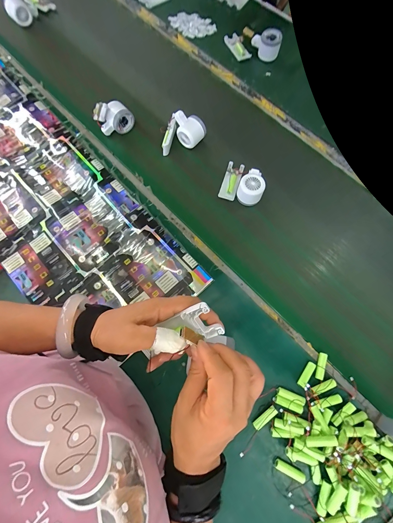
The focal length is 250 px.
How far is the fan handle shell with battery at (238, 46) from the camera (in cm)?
75.7
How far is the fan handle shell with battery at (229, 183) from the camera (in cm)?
61.7
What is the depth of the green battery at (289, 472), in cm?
42.4
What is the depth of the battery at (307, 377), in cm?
47.3
